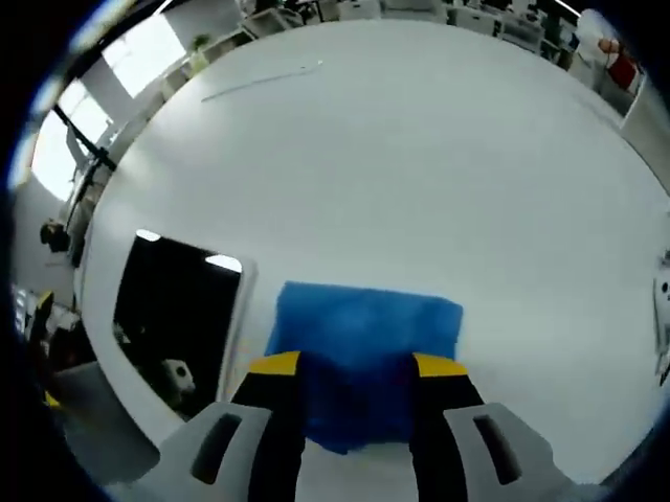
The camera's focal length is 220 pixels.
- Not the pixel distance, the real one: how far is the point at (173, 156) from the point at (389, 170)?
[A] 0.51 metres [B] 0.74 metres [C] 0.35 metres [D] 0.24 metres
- C
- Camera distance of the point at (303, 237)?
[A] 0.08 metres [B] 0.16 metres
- B
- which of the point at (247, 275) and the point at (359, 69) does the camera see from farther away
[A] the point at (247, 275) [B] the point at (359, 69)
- B
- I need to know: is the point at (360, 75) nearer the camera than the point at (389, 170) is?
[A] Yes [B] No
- B
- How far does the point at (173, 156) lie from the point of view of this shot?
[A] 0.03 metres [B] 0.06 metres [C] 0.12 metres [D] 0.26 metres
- D
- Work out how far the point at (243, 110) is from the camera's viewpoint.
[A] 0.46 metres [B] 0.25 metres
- B
